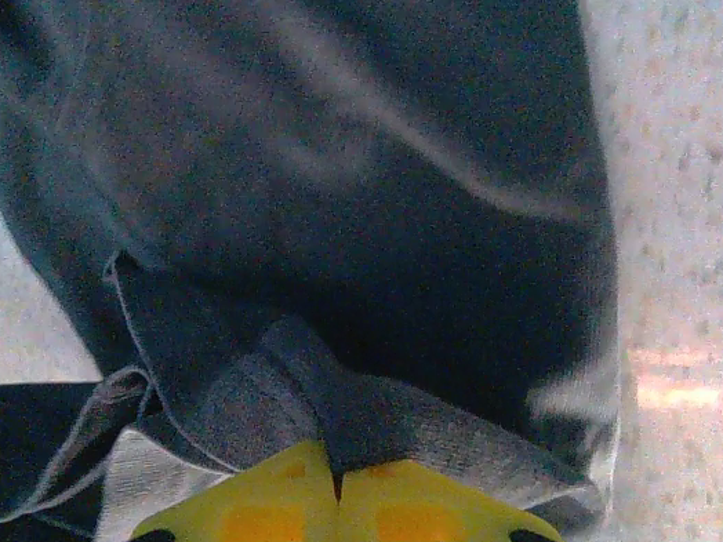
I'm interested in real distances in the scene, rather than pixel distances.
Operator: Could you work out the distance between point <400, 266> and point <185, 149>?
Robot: 80 mm
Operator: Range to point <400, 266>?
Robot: 152 mm.
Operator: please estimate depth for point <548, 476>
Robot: Approximately 125 mm.
